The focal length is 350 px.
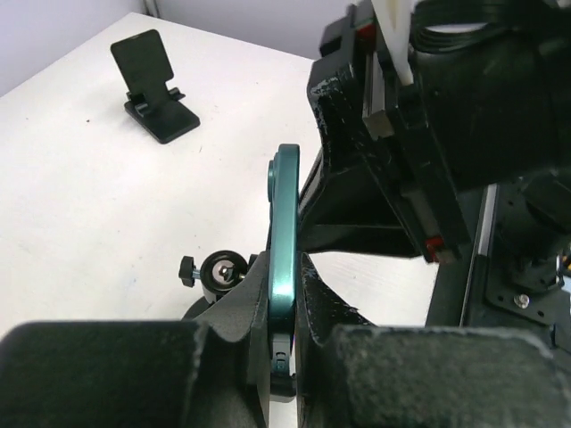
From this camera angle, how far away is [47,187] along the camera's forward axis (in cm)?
43.8

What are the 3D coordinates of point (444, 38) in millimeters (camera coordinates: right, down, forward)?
(50, -57, 109)

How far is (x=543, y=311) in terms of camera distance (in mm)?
348

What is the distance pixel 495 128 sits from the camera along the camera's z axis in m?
0.115

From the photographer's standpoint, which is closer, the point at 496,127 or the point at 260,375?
the point at 260,375

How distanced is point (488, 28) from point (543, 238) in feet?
1.074

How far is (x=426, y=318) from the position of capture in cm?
35.6

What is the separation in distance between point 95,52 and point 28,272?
41.0cm

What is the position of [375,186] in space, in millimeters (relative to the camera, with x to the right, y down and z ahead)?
(39, -15, 156)

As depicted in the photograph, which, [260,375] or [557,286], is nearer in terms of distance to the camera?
[260,375]

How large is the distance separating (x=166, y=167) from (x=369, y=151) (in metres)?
0.377

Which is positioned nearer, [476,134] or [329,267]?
[476,134]

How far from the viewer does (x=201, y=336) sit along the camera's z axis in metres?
0.036

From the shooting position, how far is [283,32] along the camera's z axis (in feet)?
2.219

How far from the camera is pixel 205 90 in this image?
1.784ft

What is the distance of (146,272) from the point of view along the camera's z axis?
379 mm

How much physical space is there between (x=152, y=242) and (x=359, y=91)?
13.32 inches
